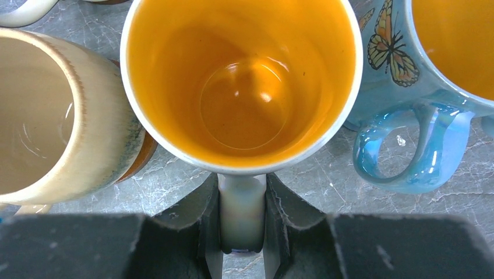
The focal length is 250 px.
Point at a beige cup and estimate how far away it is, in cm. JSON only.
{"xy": [43, 157], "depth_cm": 17.3}
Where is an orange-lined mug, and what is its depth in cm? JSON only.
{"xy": [242, 67], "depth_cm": 15.7}
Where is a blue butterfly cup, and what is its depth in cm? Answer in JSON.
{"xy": [407, 93], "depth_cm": 11.9}
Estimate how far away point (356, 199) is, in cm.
21.3
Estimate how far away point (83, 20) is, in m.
0.22
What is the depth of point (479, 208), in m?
0.21
